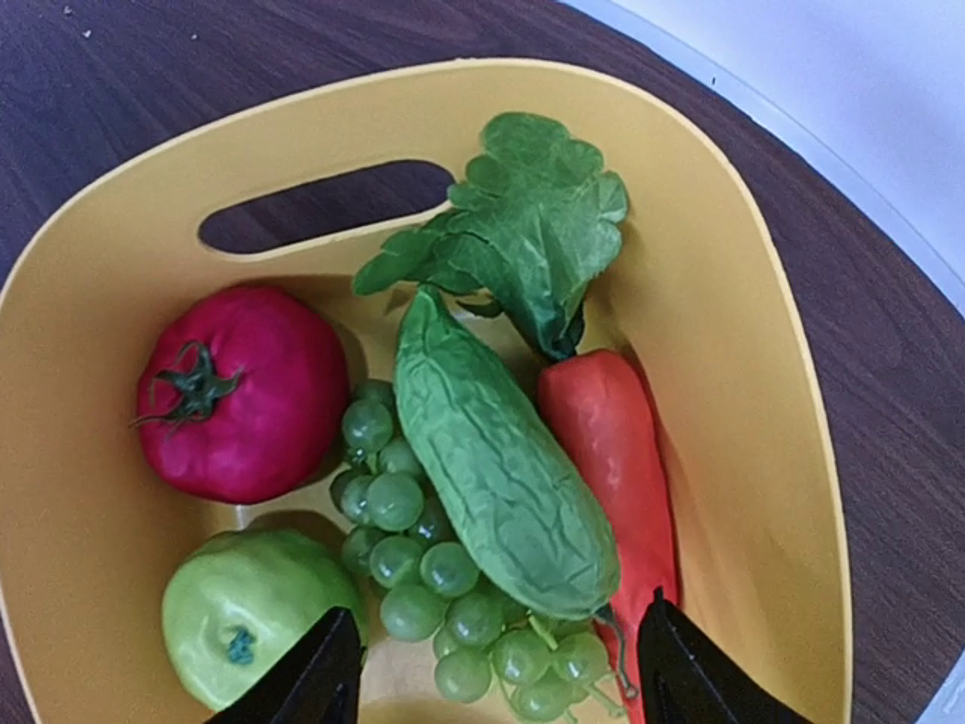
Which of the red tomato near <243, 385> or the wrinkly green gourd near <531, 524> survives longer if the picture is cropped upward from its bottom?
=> the red tomato
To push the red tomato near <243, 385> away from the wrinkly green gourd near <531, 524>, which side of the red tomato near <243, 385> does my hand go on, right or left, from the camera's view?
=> right
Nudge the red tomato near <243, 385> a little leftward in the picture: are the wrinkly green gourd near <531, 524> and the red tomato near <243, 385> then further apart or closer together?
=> further apart
